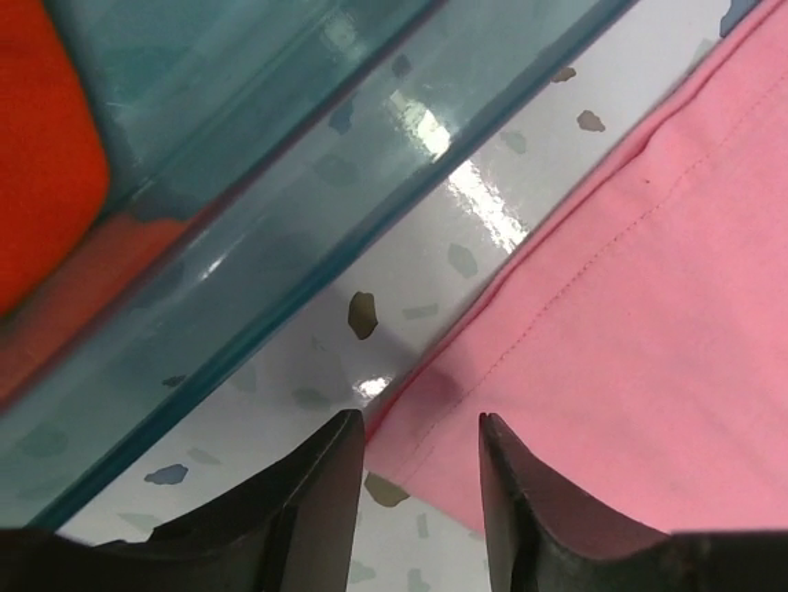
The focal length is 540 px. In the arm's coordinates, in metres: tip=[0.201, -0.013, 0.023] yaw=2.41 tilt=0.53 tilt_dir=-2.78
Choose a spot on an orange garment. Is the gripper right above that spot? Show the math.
Orange garment: pixel (52, 164)
Spot straight below the gripper: (407, 396)
Error right in the picture ≈ -0.073 m
Error up in the picture ≈ 0.069 m
Picture right, in the arm's axes = (cos(yaw), sin(yaw)) = (cos(2.41), sin(2.41)) = (-0.744, 0.668)
Picture up, in the arm's axes = (-sin(yaw), cos(yaw)) = (-0.668, -0.744)
Move = error right * picture right + error up * picture up = -0.073 * (-0.744, 0.668) + 0.069 * (-0.668, -0.744) = (0.008, -0.100) m
Goal = tip + move = (0.201, -0.013) + (0.008, -0.100) = (0.209, -0.113) m
Length of the move = sqrt(0.008^2 + (-0.100)^2) = 0.100 m
Lined up (within 0.02 m)? 0.100 >= 0.02, so no
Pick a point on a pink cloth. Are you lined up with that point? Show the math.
Pink cloth: pixel (677, 344)
Spot straight below the gripper: (407, 396)
Error right in the picture ≈ 0.096 m
Error up in the picture ≈ 0.007 m
Picture right, in the arm's axes = (cos(yaw), sin(yaw)) = (cos(2.41), sin(2.41)) = (-0.744, 0.668)
Picture up, in the arm's axes = (-sin(yaw), cos(yaw)) = (-0.668, -0.744)
Move = error right * picture right + error up * picture up = 0.096 * (-0.744, 0.668) + 0.007 * (-0.668, -0.744) = (-0.076, 0.059) m
Goal = tip + move = (0.201, -0.013) + (-0.076, 0.059) = (0.125, 0.046) m
Length of the move = sqrt((-0.076)^2 + 0.059^2) = 0.096 m
Lined up (within 0.02 m)? 0.096 >= 0.02, so no
